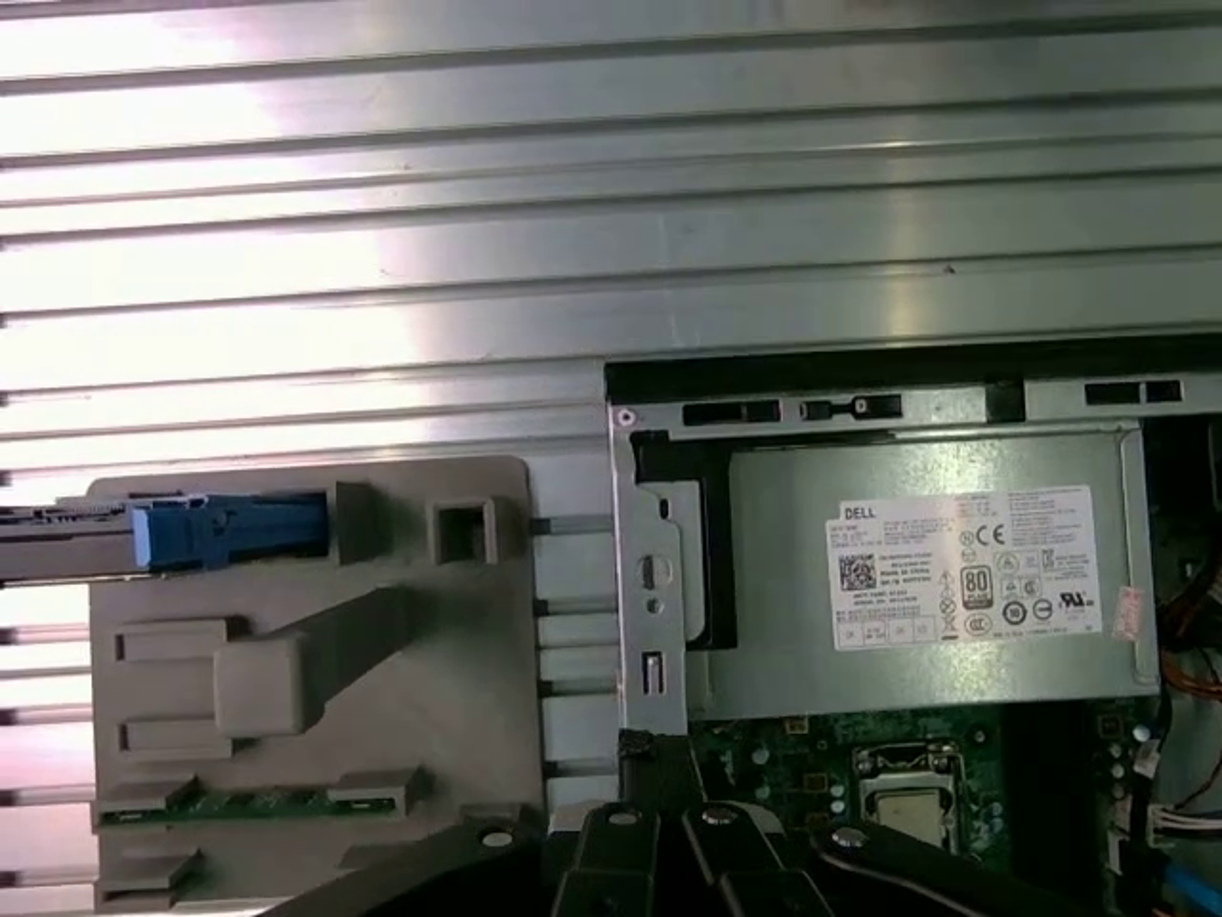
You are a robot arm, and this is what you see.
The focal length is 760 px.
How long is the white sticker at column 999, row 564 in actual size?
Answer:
It's about 3.0 inches long.
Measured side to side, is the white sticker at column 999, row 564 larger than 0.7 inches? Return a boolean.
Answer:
true
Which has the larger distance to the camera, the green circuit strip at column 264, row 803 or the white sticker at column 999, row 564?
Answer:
The green circuit strip is further.
